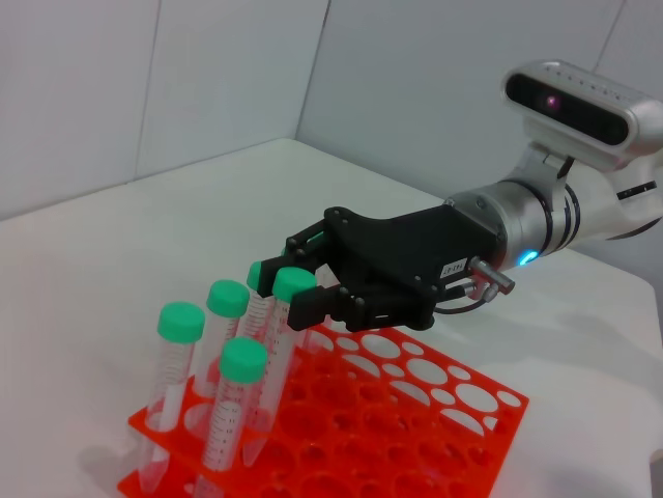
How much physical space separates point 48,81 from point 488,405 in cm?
43.2

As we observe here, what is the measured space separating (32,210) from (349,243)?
34.9 cm

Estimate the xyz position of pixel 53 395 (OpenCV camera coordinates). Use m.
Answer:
(-0.159, 0.085, 0.375)

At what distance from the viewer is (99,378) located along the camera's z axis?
0.399 meters

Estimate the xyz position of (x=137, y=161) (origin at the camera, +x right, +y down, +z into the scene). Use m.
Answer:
(-0.198, -0.096, 0.670)

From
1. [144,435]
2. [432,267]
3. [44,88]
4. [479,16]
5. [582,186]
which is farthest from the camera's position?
[479,16]

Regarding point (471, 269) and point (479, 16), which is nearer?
point (471, 269)

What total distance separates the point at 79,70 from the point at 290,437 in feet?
1.262

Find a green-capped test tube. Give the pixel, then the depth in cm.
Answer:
(284,311), 31.5 cm

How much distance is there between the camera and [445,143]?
3.047ft

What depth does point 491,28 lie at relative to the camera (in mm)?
861

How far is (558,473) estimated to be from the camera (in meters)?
0.448

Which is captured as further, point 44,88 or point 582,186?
point 44,88

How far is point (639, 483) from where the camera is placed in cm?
46.5

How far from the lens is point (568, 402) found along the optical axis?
1.758ft

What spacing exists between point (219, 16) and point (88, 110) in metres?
0.201

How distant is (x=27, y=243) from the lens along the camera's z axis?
0.508m

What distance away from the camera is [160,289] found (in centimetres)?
50.6
